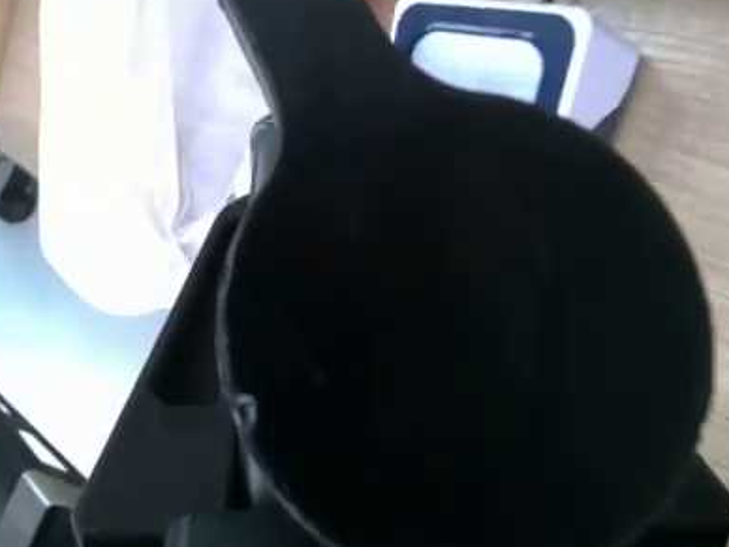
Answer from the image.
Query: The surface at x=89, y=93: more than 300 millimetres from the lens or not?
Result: Yes
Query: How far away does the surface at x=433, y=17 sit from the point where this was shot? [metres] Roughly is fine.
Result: Approximately 0.29 metres.
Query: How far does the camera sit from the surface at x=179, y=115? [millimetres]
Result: The surface at x=179, y=115 sits about 477 millimetres away.
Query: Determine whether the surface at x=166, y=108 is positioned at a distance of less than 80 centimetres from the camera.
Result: Yes
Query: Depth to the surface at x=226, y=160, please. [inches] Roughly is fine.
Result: The surface at x=226, y=160 sits about 17 inches away.
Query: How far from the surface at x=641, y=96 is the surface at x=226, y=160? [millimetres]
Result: I'd say 274 millimetres.
